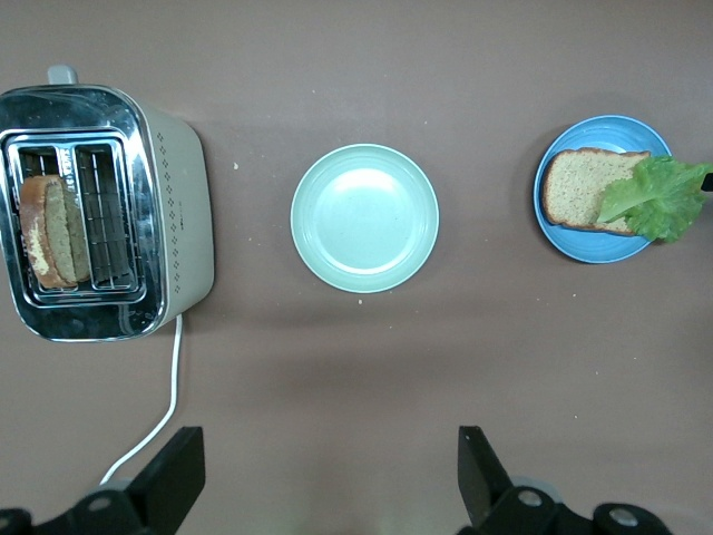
Between the point at [347, 311] and the point at [159, 122], the one closer to the camera is the point at [159, 122].
Relative to the camera, the point at [492, 233] sits at a depth of 0.609 meters.
In the real scene, the point at [642, 159] and the point at [347, 311] are separated by 0.448 meters, point to point.
The point at [642, 159] appears at a camera distance of 0.569 meters.
The point at [293, 319] appears at a camera distance of 0.620 meters.
In this image, the depth of the point at [40, 373] is roughly 0.623 meters.
Relative to the camera, the point at [411, 414] sits at a depth of 0.650 meters.
The direct distance between the point at [411, 414] and the point at [492, 233] works out to 0.293 meters.
